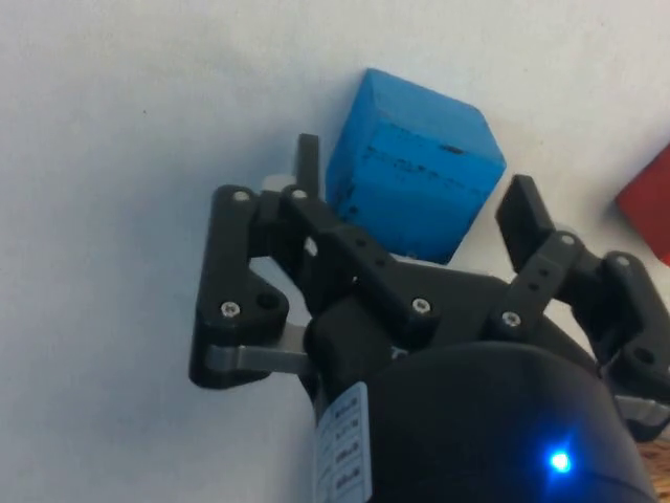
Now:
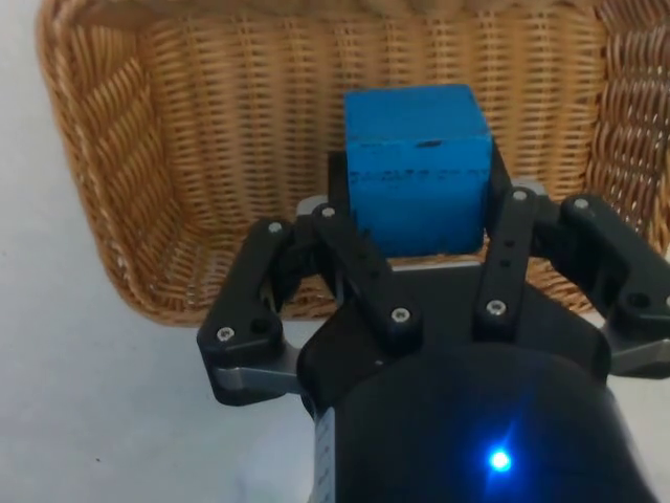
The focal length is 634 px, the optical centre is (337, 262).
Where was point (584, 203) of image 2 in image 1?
moved
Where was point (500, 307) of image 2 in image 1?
moved
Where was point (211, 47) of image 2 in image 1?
hidden
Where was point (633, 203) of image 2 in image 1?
out of view
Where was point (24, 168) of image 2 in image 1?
[236, 465]
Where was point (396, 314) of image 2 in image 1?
moved
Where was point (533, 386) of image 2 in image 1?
on the gripper
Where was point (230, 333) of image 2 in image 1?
moved
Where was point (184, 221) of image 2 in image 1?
out of view
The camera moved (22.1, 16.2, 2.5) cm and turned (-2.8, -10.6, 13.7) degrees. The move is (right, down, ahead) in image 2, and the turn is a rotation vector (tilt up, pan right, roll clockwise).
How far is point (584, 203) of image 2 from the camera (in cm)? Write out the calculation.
Match in image 1: it moved, so can't triangulate
Depth ≈ 18.2 cm
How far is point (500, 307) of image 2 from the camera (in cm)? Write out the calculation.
Match in image 1: it moved, so can't triangulate
Depth ≈ 13.8 cm
